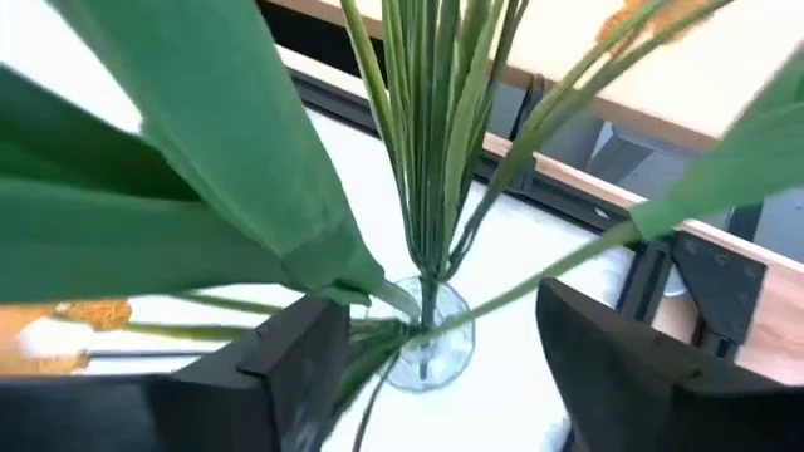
- hand lateral shift for the green stems at (427, 151): 4 mm to the left
- the green stems at (427, 151) distance to camera: 132 mm
